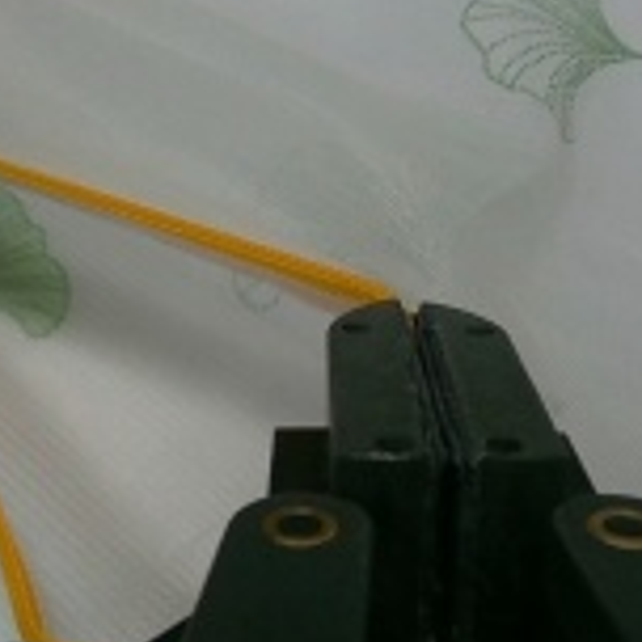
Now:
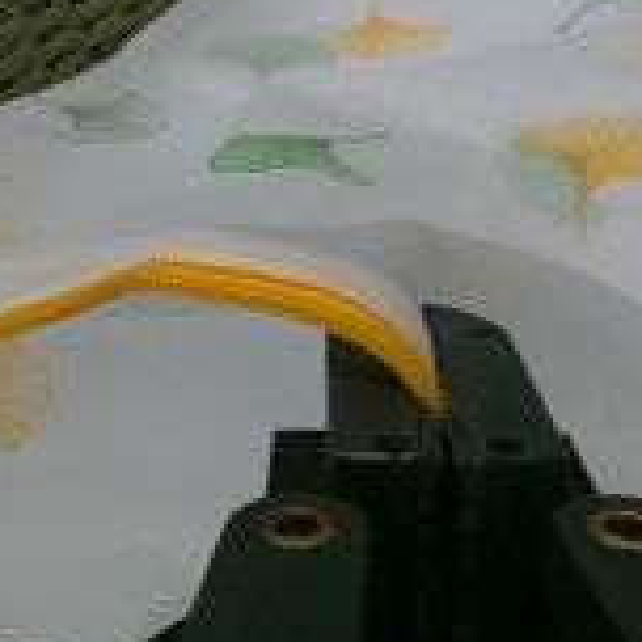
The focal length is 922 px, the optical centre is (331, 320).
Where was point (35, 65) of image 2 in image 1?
out of view
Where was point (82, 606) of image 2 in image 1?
[172, 156]
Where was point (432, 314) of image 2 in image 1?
on the gripper
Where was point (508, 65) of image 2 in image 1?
out of view
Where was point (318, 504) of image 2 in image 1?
on the gripper
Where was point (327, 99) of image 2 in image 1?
out of view
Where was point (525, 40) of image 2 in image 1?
out of view
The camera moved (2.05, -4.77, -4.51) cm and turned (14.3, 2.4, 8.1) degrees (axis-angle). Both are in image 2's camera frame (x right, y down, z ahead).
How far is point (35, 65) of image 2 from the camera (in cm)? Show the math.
Same point in image 1: out of view, so can't triangulate
Estimated depth ≈ 33.6 cm
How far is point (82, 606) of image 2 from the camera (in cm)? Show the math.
Same point in image 1: (172, 156)
Lens distortion: small
With the camera's turn undone = (172, 156) rotated by (-14.3, -2.4, -8.1) degrees = (128, 414)
Parallax in y = 414 - 606 = -192 px
Pixels from centre = 414 - 320 = 94 px
Depth = (focal length * move down - pixels from centre * move ahead) / parallax = (922 * (-4.77) - 94 * (-4.51)) / (-192) = (-4397.94 - (-423.94)) / (-192) = -3974 / (-192) = 20.7 cm
